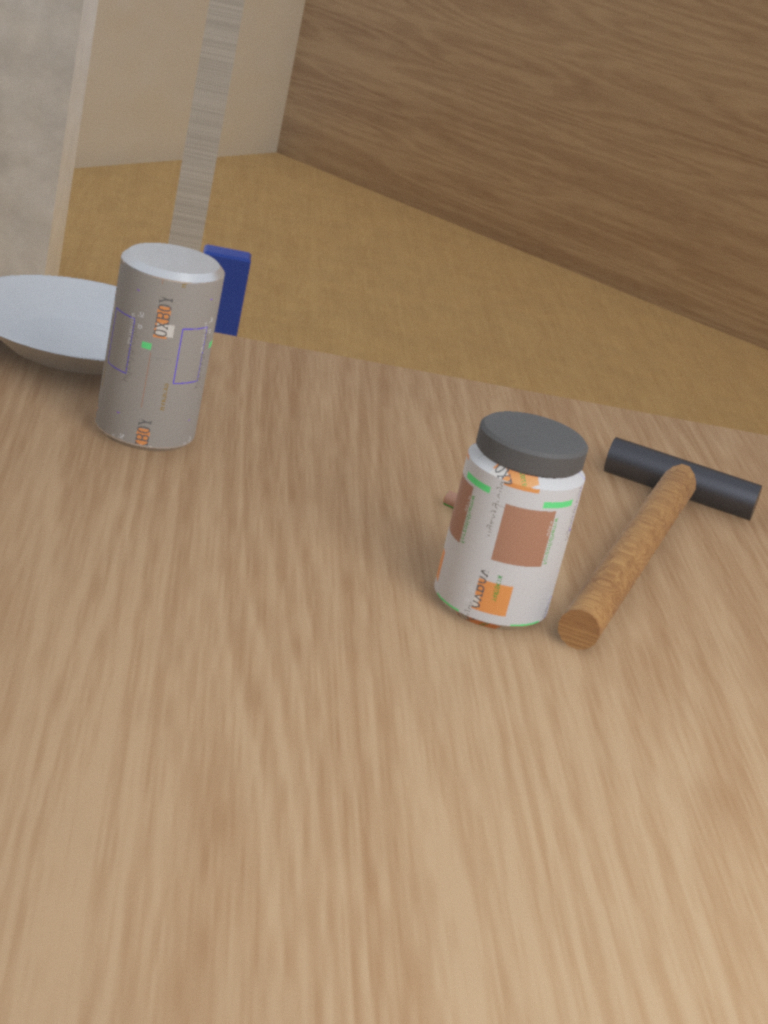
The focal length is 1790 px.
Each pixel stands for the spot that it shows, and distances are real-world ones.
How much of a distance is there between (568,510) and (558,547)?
0.078 feet

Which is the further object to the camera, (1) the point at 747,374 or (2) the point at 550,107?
(2) the point at 550,107

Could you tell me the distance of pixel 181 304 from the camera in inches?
44.06

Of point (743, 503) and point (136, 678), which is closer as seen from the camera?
point (136, 678)

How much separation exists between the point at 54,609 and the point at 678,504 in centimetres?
46.8

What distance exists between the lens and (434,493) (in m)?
1.200

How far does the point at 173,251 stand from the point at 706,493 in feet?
1.356

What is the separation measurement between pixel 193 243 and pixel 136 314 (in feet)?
4.673

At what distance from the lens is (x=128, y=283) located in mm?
1123

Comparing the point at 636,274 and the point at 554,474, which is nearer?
the point at 554,474

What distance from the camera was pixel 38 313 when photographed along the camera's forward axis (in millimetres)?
1335

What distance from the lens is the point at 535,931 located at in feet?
2.556

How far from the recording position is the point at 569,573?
1129mm

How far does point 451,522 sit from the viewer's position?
1.036 meters

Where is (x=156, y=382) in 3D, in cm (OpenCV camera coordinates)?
(-14.5, -8.2, 113.8)

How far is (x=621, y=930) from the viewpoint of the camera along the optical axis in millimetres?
793

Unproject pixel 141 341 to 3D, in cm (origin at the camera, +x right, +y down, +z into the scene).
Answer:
(-15.3, -10.7, 112.9)

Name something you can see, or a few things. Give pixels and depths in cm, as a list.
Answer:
- can (158, 346): 112.8 cm
